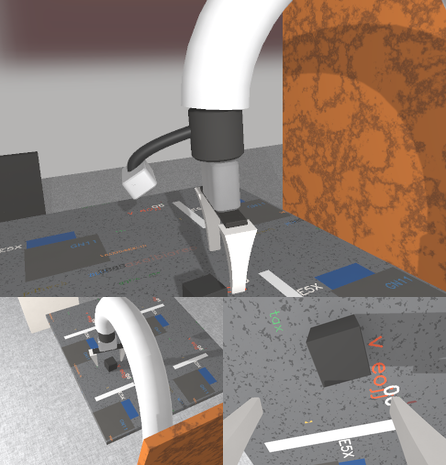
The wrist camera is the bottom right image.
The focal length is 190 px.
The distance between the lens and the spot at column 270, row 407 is 22.9 cm.
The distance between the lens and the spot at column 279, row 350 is 19.2 cm.
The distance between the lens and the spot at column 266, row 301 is 16.9 cm.
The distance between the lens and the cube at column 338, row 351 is 14.9 cm.
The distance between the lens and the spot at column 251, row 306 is 17.1 cm.
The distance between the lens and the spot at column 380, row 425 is 24.7 cm.
